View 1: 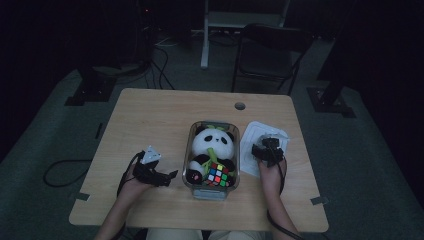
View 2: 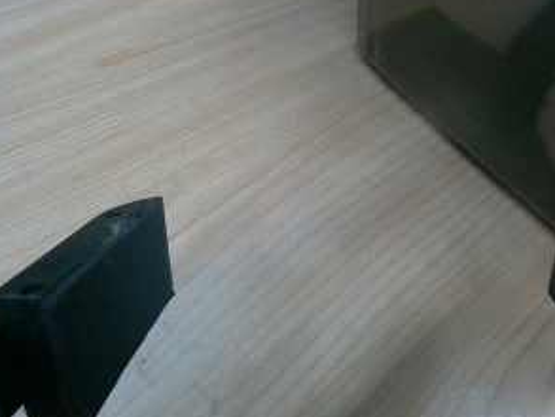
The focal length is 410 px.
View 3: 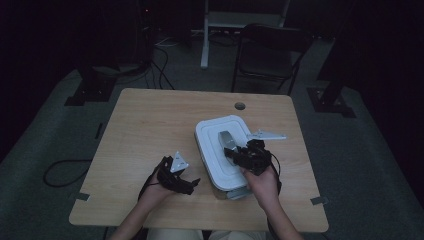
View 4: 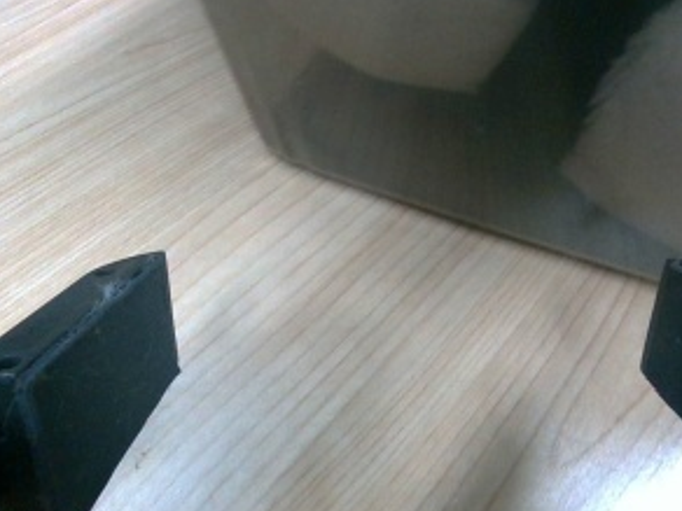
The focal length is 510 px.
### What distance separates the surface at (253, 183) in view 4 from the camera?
Approx. 17.9 cm.

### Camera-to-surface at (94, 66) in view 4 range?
Approx. 22.1 cm.

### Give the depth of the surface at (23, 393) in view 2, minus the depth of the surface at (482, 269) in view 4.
-8.8 cm.

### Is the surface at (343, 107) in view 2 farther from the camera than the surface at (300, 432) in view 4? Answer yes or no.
Yes.

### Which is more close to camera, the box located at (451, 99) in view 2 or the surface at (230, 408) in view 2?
The surface at (230, 408) in view 2.

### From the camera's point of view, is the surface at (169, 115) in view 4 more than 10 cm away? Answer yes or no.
Yes.

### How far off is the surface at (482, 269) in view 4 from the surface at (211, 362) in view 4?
Approx. 8.4 cm.

